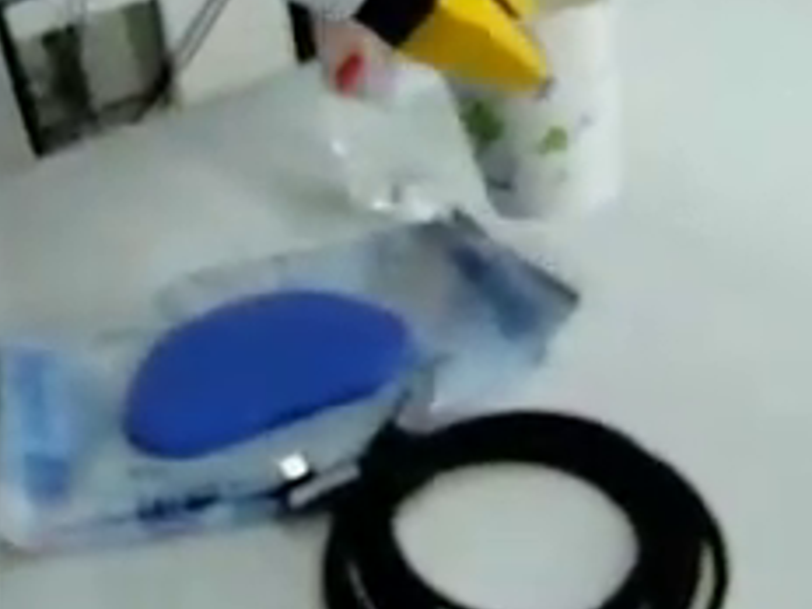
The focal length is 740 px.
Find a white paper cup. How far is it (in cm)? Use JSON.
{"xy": [544, 148], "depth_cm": 26.4}
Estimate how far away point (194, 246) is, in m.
0.372
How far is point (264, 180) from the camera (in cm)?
43.0
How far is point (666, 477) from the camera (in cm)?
21.1
